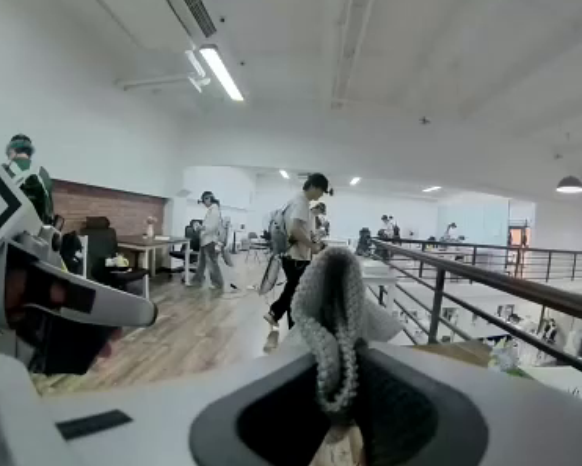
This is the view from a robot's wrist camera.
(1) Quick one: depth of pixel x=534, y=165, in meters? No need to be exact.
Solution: Roughly 3.25 meters
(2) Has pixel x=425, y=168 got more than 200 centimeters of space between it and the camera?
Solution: Yes
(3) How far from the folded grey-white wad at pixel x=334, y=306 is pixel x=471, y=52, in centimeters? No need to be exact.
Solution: Roughly 373 centimeters
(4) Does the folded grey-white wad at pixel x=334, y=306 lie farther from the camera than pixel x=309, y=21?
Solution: No
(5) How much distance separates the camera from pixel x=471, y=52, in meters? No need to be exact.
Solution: Roughly 2.00 meters
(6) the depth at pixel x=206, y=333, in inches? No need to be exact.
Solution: Roughly 95 inches
